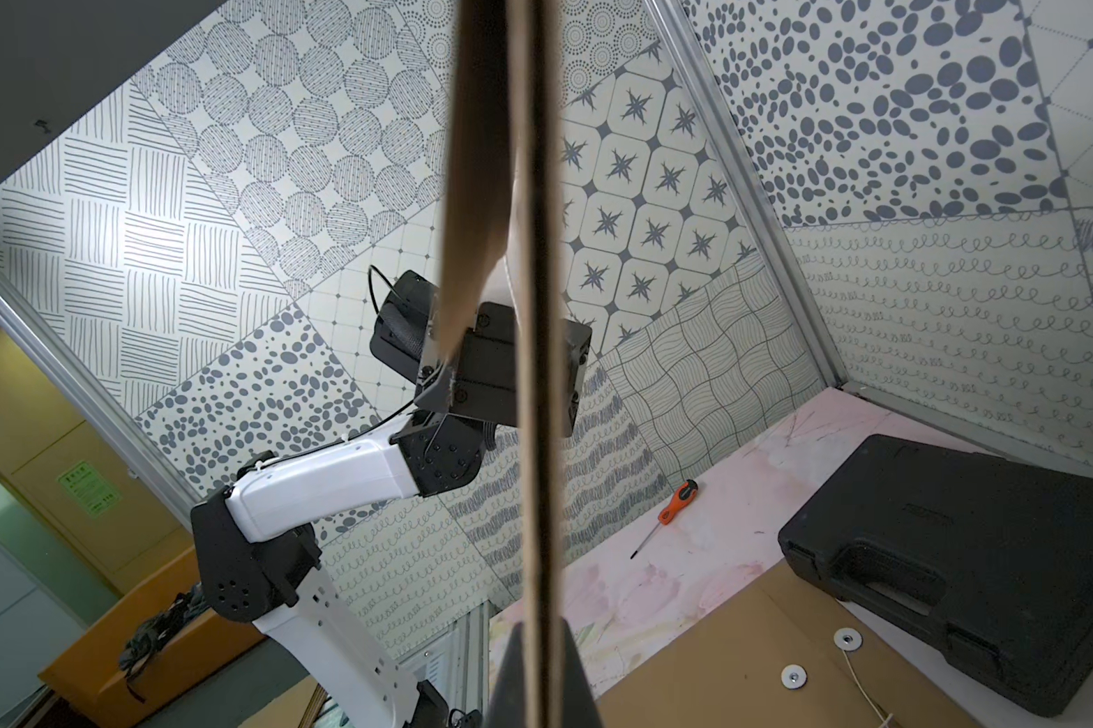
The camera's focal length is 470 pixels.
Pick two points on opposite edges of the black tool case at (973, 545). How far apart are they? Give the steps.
True span ≈ 18.5 cm
Edges: (919, 637), (1021, 464)
Span in pixels = sqrt((1021 - 919)^2 + (637 - 464)^2) = 201 px
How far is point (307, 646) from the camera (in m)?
0.478
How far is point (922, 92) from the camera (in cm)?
42.9
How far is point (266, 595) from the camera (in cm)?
44.7
